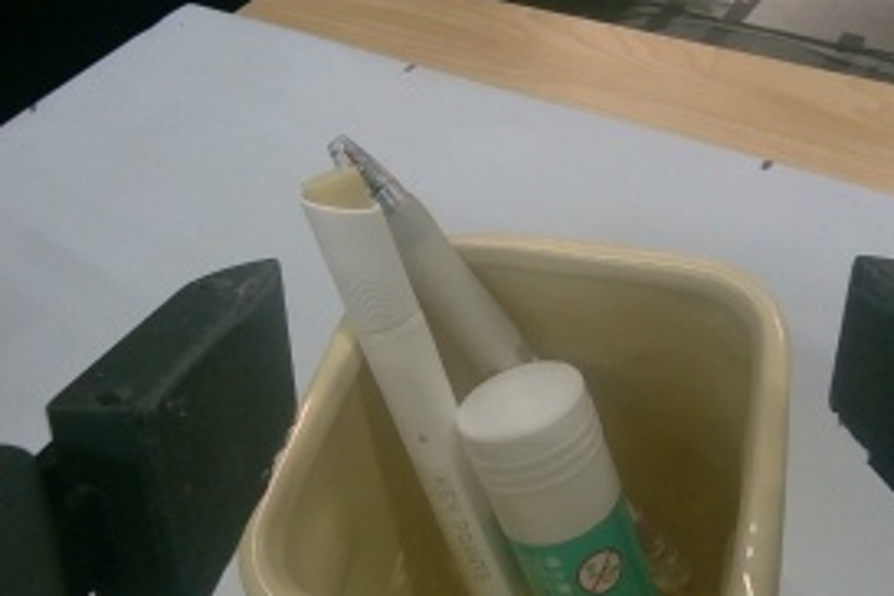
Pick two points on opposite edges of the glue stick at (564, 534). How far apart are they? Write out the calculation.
Actual span ≈ 2.4 cm
Endpoints: (516, 552), (630, 512)
Span in pixels = sqrt((630 - 516)^2 + (552 - 512)^2) = 121 px
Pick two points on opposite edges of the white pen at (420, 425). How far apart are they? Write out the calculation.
Actual span ≈ 1.1 cm
Endpoints: (400, 434), (452, 413)
Span in pixels = sqrt((452 - 400)^2 + (434 - 413)^2) = 56 px
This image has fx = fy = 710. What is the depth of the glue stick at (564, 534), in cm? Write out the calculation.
Depth = focal length * actual span / span in pixels = 710 * 2.4 / 121 = 14.1 cm
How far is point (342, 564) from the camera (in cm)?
14.1
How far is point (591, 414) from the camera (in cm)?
13.3
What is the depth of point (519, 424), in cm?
12.7
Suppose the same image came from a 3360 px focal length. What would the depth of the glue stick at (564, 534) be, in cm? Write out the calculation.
Depth = focal length * actual span / span in pixels = 3360 * 2.4 / 121 = 66.6 cm
